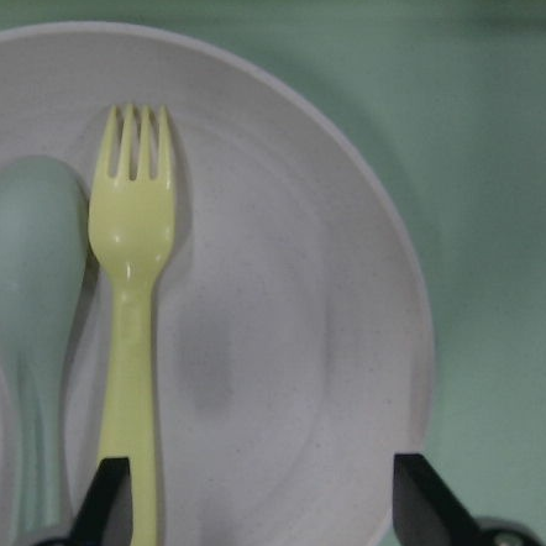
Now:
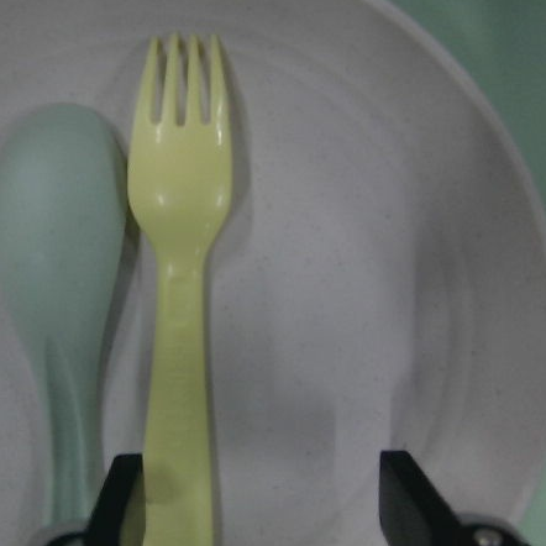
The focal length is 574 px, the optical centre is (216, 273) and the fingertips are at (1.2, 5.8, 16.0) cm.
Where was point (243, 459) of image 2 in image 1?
[183, 454]
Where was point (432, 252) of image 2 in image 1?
[339, 286]
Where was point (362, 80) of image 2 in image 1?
[281, 148]
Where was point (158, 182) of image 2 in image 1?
[114, 224]
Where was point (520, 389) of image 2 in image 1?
[404, 399]
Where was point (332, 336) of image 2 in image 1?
[259, 353]
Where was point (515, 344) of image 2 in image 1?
[400, 362]
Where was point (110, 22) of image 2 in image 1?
[77, 93]
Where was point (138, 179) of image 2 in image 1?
[98, 222]
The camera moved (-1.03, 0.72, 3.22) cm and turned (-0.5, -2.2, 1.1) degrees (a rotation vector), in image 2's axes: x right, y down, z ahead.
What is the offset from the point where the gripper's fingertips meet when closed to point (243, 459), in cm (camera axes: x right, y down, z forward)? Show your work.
Match in image 1: (183, 454)
Lens distortion: small
Without the rotation = (183, 454) rotated by (0.5, 2.2, -1.1) degrees = (209, 449)
Parallax in x = 209 - 243 = -34 px
Pixels from centre = 209 - 216 = -7 px
Depth = (focal length · move right - pixels from centre · move ahead) / parallax = (574 · (-1.03) - (-7) · 3.22) / (-34) = (-591.22 - (-22.54)) / (-34) = -568.68 / (-34) = 16.7 cm
Right of the camera = (x - centre x) · depth / focal length = (243 - 216) · 16.7 / 574 = 0.8 cm
Down from the camera = (y - centre y) · depth / focal length = (459 - 273) · 16.7 / 574 = 5.4 cm
Offset = (right, down, depth) - fingertips = (0.8, 5.4, 16.7) - (1.2, 5.8, 16.0) = (-0.4, -0.4, 0.7) cm
Would closing now pinch that exact spot? maybe
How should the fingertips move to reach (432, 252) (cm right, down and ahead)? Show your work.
Match in image 1: (339, 286)
Lens distortion: small
Without the rotation = (339, 286) rotated by (0.5, 2.2, -1.1) degrees = (362, 278)
Parallax in x = 362 - 432 = -70 px
Pixels from centre = 362 - 216 = 146 px
Depth = (focal length · move right - pixels from centre · move ahead) / parallax = (574 · (-1.03) - 146 · 3.22) / (-70) = (-591.22 - 470.12) / (-70) = -1061.34 / (-70) = 15.2 cm
Right of the camera = (x - centre x) · depth / focal length = (432 - 216) · 15.2 / 574 = 5.7 cm
Down from the camera = (y - centre y) · depth / focal length = (252 - 273) · 15.2 / 574 = -0.6 cm
Offset = (right, down, depth) - fingertips = (5.7, -0.6, 15.2) - (1.2, 5.8, 16.0) = (4.5, -6.4, -0.8) cm
Would closing now pinch that exact spot? no
